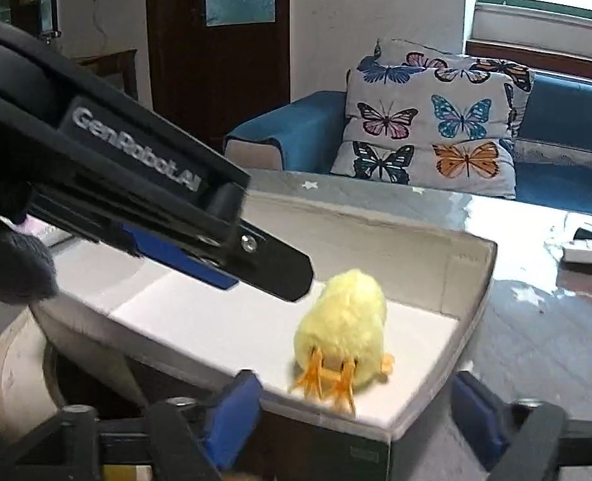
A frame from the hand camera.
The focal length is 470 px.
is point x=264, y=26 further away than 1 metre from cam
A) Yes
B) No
A) Yes
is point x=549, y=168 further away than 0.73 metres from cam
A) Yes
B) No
A) Yes
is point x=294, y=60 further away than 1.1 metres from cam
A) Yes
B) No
A) Yes
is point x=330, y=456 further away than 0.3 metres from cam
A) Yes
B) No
B) No
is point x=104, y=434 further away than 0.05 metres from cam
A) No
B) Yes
B) Yes
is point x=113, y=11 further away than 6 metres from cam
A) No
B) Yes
A) No
